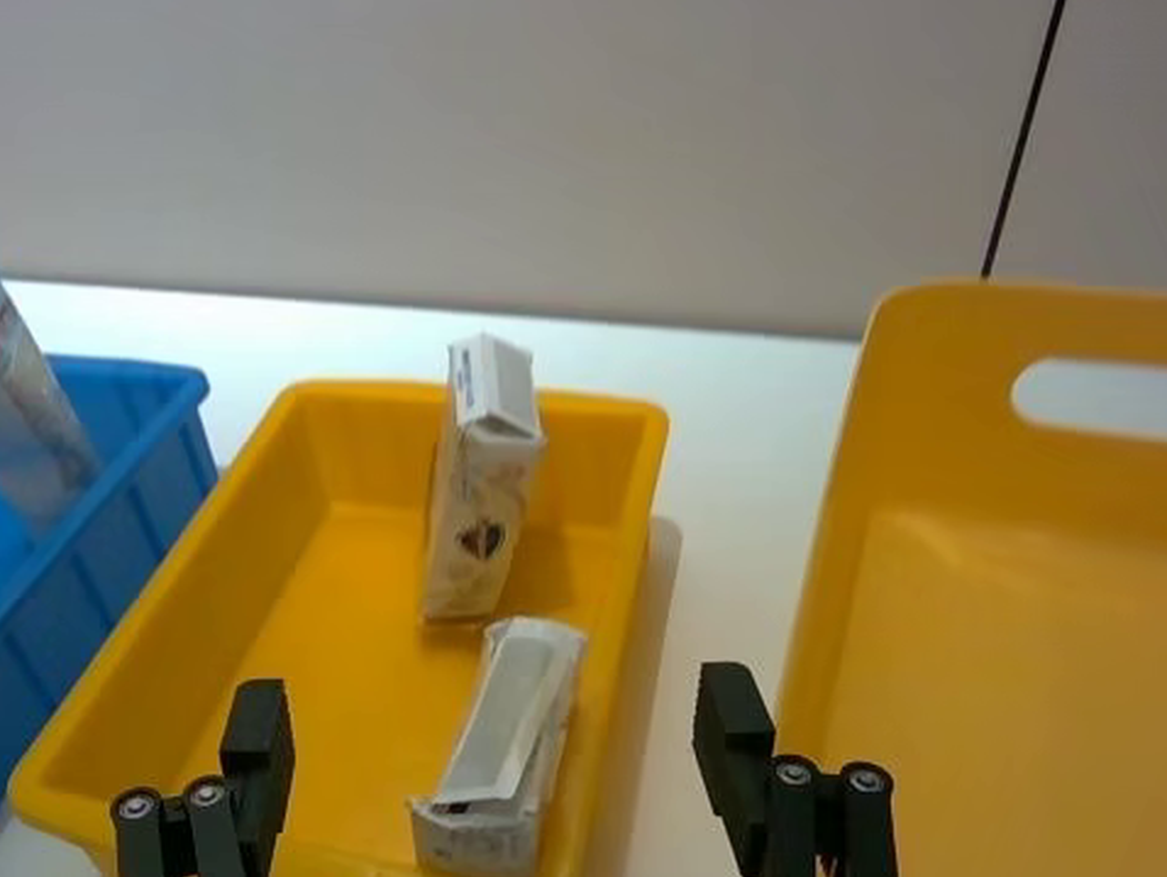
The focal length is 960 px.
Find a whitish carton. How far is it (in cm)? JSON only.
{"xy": [501, 743], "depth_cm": 24.5}
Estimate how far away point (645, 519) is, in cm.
36.0
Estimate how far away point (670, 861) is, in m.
0.337
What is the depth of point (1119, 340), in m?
0.366
